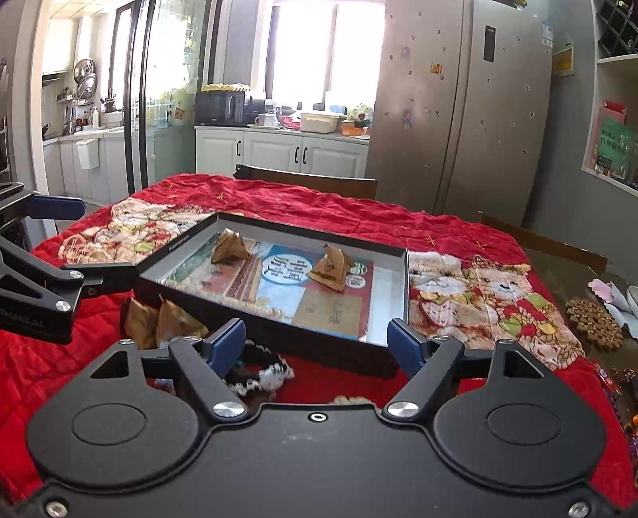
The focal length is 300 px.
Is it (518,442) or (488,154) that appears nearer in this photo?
(518,442)

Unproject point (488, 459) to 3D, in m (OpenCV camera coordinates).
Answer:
(0.030, 0.037, 0.036)

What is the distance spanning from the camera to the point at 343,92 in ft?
6.86

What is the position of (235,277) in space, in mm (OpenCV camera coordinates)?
(-110, 35, 385)

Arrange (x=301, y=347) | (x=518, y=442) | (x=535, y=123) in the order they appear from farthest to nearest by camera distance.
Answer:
(x=535, y=123), (x=301, y=347), (x=518, y=442)

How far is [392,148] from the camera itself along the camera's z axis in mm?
1409

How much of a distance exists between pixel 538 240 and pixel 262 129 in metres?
1.79

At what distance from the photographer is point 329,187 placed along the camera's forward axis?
0.93m

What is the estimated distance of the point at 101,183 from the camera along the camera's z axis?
2.37m

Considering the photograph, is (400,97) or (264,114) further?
(264,114)

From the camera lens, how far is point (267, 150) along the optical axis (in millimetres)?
1976

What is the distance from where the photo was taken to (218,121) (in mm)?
2018

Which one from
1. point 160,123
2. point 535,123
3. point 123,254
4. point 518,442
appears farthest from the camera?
point 160,123

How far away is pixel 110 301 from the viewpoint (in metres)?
0.31

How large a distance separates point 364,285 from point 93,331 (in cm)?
35.0

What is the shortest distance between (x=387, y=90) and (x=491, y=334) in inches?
52.05

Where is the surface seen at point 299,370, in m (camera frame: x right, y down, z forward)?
(-0.017, 0.114, 0.268)

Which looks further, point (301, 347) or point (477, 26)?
point (477, 26)

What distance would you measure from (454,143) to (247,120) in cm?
146.3

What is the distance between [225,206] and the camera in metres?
0.62

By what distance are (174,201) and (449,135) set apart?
127.3 cm

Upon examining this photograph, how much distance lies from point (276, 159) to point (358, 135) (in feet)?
1.93

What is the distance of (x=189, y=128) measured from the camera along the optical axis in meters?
2.16
